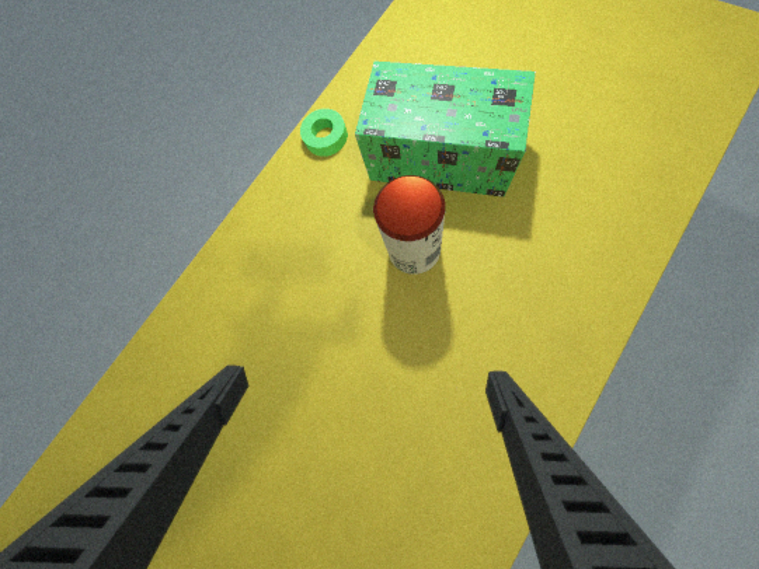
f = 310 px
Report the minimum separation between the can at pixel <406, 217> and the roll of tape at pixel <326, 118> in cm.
15.4 cm

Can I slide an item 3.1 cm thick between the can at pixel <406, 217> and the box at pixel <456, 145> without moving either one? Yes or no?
yes

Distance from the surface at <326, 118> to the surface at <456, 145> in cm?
21.6 cm

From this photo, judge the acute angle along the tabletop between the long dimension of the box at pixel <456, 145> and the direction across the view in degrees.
12 deg

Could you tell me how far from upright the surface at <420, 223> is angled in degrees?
89 deg

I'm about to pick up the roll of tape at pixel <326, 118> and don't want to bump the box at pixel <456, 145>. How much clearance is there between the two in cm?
4.8 cm

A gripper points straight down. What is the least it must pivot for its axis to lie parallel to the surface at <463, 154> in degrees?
0 deg

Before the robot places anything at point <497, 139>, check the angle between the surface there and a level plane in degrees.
0 deg

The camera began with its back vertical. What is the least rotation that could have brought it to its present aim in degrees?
74 deg

